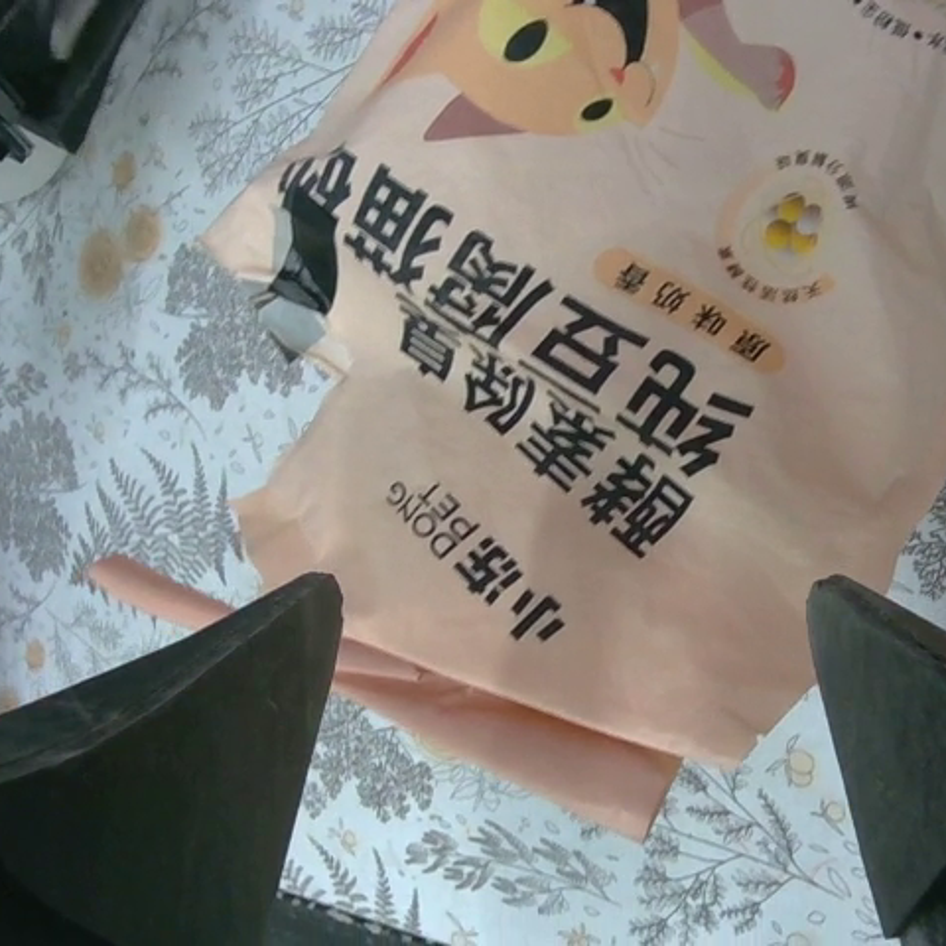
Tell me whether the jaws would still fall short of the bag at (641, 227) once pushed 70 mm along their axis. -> yes
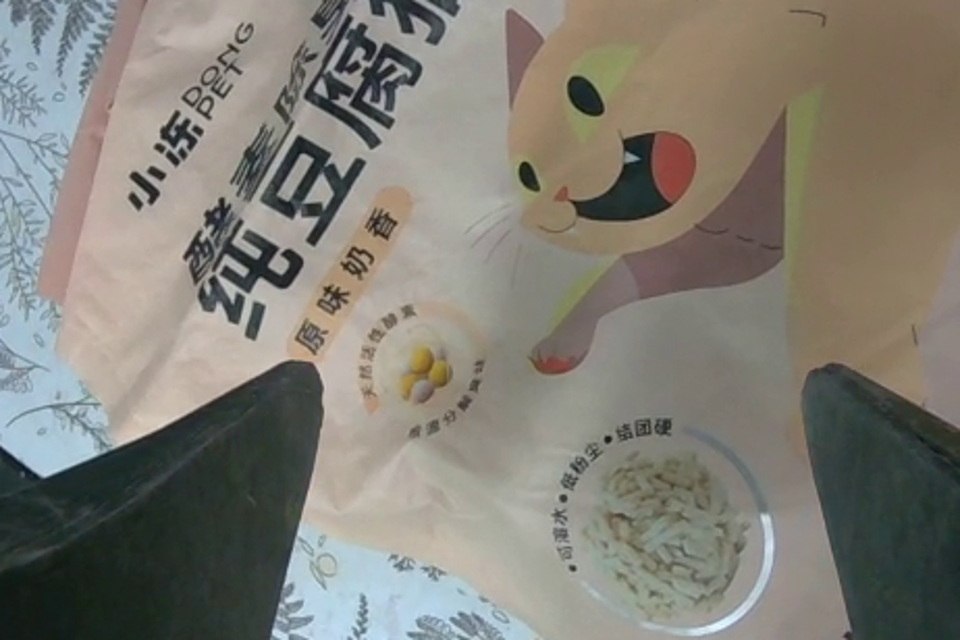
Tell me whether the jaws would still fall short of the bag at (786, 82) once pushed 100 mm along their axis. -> no
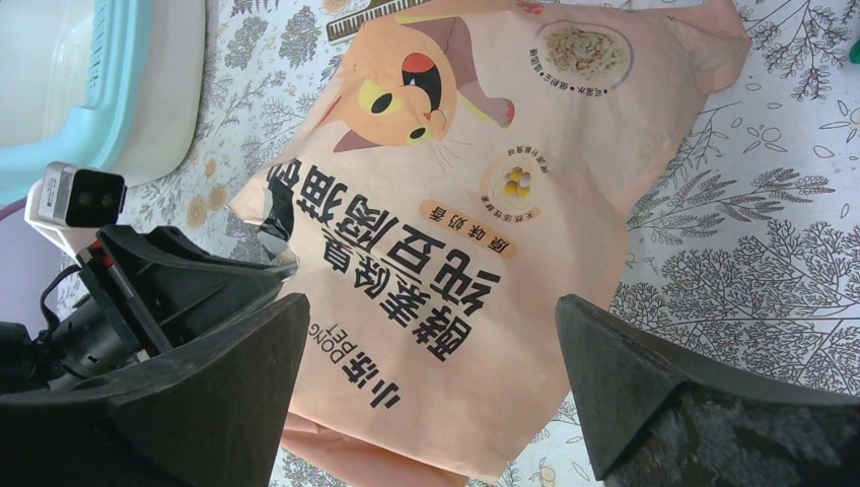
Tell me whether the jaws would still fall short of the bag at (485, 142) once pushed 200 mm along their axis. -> no
